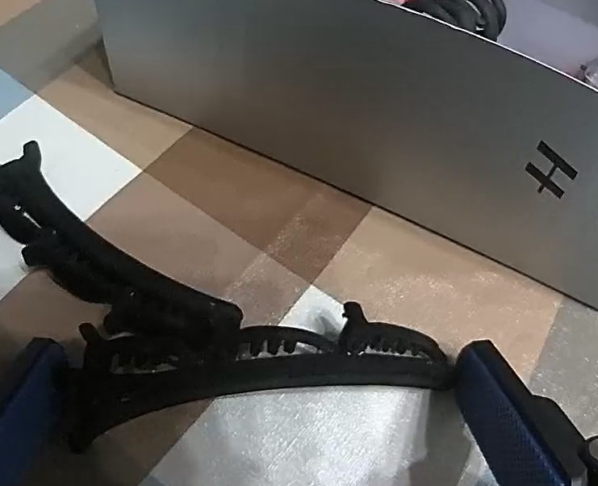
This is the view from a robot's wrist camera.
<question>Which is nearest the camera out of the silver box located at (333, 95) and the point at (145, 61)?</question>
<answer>silver box located at (333, 95)</answer>
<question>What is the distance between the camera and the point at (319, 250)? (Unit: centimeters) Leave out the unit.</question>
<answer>13.7</answer>
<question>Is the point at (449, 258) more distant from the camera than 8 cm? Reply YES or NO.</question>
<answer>YES</answer>
